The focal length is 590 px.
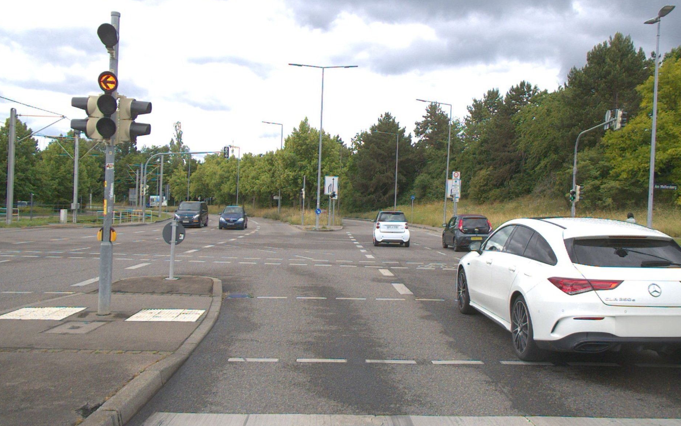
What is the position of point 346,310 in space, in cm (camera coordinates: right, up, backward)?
(10, -141, -900)

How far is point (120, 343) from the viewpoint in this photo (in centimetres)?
656

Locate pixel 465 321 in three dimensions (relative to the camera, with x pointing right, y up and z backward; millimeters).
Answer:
(1728, -1435, -8166)

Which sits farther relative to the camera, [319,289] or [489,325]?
[319,289]

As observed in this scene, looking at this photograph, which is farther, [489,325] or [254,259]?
[254,259]

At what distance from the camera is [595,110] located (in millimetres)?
51384

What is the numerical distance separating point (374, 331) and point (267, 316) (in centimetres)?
172

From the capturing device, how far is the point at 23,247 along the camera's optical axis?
21.7 m

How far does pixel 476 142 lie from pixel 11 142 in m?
56.2

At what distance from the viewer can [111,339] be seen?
6595 millimetres

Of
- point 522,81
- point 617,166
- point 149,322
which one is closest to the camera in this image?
point 149,322

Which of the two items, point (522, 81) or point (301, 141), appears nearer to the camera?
point (301, 141)

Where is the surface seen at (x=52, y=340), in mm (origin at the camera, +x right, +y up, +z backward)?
(-3149, -1327, -6538)

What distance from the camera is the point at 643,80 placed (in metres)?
52.0

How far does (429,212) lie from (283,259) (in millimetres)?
57961

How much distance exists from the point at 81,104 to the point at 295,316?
3981 mm

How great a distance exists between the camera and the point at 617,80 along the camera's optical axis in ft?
168

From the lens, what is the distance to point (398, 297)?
10.4 metres

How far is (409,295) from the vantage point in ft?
34.7

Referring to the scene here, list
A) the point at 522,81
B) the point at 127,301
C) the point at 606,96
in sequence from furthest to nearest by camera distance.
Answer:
the point at 522,81 > the point at 606,96 > the point at 127,301

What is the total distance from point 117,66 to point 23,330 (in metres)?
3.37

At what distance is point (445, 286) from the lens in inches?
472

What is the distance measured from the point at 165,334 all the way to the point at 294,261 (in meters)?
10.5
